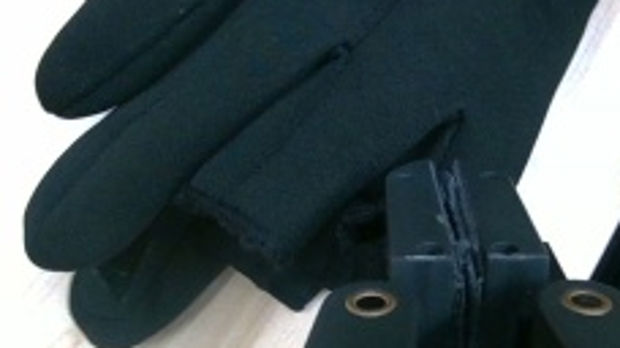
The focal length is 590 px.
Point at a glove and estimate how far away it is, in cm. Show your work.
Position in the image: (311, 39)
Edge pixels: (42, 99), (547, 99)
Span in pixels = 547 - 42 = 505 px
True span ≈ 14.9 cm
Distance from the camera = focal length × true span / span in pixels = 590 × 14.9 / 505 = 17.4 cm
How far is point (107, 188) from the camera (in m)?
0.147
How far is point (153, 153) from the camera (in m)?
0.147
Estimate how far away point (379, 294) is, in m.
0.081
